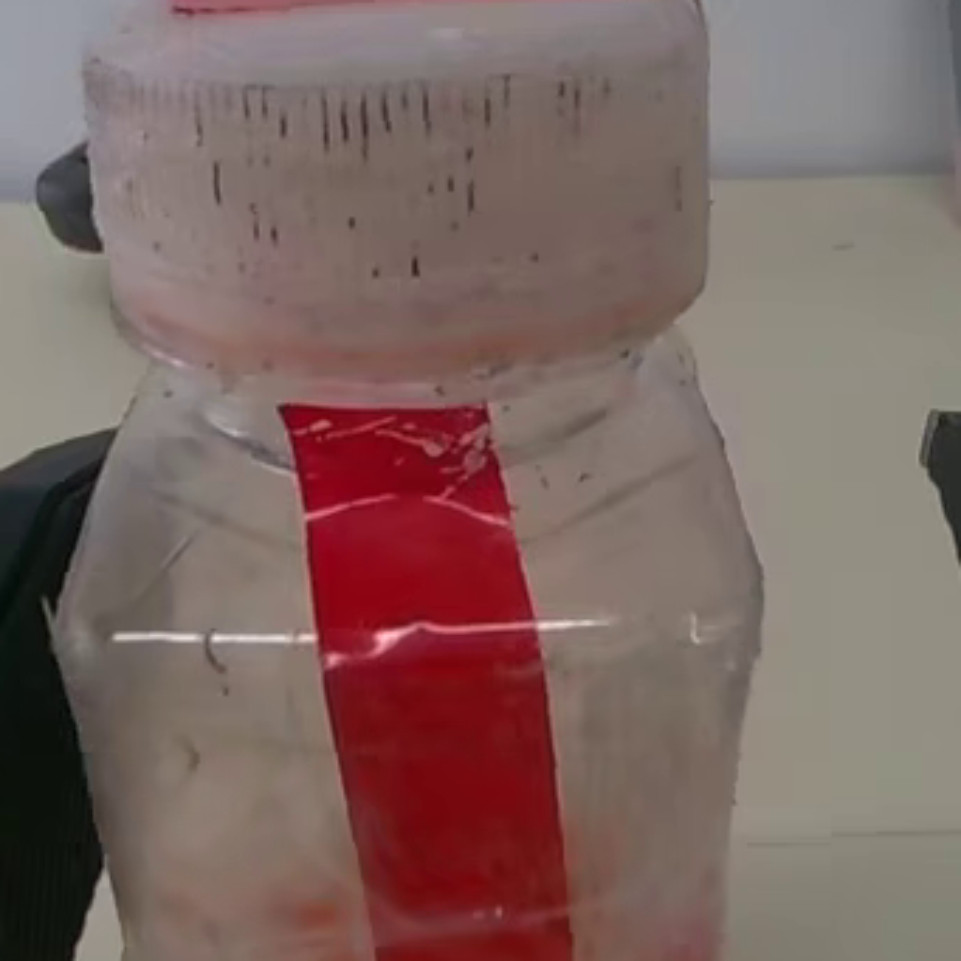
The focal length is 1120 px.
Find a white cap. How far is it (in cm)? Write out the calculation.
Pixel: (429, 170)
Edges: (96, 213), (704, 127)
Apparent size = √((704 − 96)² + (213 − 127)²) = 614 px
Physical size ≈ 3.5 cm
Distance from the camera = focal length × physical size ÷ apparent size = 1120 × 3.5 ÷ 614 = 6.4 cm
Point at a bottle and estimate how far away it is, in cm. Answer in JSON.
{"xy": [410, 601], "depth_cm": 6.5}
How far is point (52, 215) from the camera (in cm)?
41.5
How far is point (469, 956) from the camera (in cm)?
7.6
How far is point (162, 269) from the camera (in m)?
0.063
